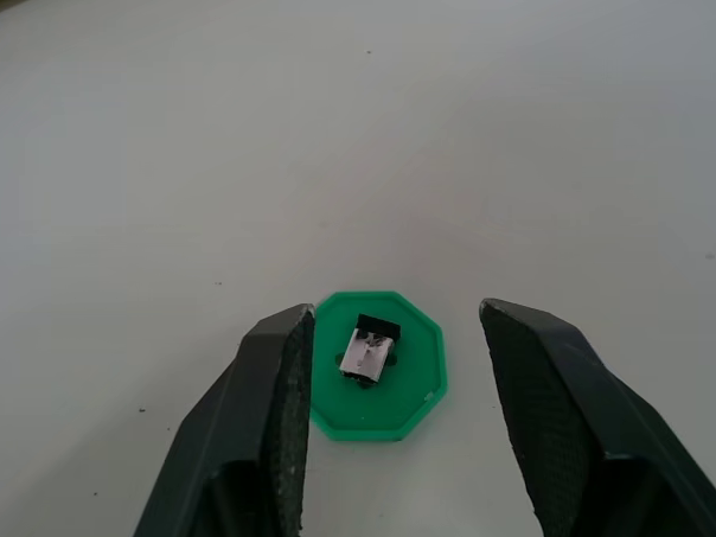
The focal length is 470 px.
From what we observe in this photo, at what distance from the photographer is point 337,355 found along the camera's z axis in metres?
0.138

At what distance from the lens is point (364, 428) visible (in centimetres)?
12.3

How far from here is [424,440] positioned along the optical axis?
0.121m

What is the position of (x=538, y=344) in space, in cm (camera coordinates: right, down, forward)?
(2.8, 1.2, 7.3)

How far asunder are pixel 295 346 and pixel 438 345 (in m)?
0.070

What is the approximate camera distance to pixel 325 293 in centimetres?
15.4

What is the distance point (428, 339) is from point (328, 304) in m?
0.033

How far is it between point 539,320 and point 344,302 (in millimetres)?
77

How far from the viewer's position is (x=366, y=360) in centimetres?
13.2

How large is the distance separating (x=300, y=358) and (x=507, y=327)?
0.125 feet

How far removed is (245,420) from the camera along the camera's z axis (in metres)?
0.061

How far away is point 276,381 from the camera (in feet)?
0.217

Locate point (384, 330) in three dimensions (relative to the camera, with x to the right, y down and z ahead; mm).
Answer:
(8, 18, 139)

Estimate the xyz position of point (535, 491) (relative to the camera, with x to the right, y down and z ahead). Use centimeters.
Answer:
(2.9, 3.7, 7.6)

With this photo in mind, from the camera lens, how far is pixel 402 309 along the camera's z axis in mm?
147

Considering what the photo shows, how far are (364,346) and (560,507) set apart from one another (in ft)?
0.245

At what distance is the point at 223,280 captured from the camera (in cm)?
15.9
